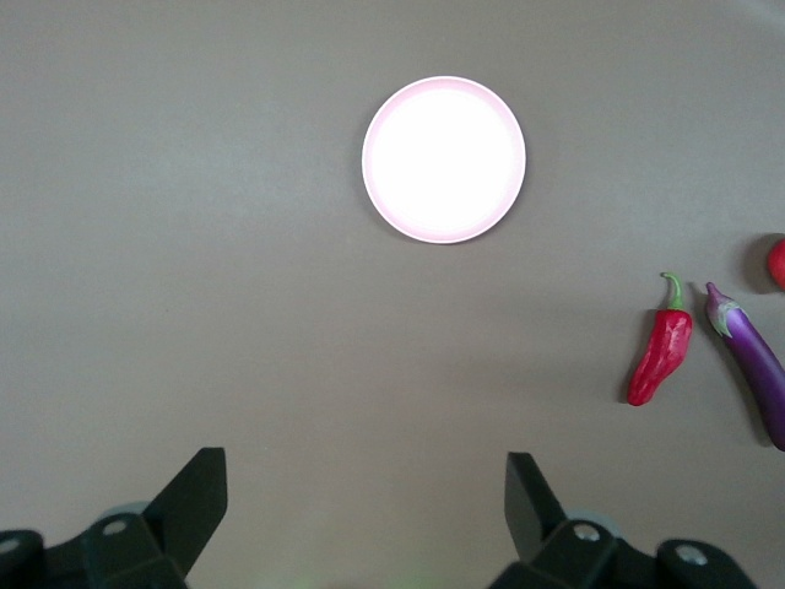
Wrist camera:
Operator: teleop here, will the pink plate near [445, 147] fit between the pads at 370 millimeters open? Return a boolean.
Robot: True
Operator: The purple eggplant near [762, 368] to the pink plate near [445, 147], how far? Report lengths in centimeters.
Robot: Around 48.4 centimeters.
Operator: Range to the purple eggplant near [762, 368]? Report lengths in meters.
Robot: Around 0.591 meters.
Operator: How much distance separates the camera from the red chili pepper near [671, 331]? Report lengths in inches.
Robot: Around 23.2 inches.
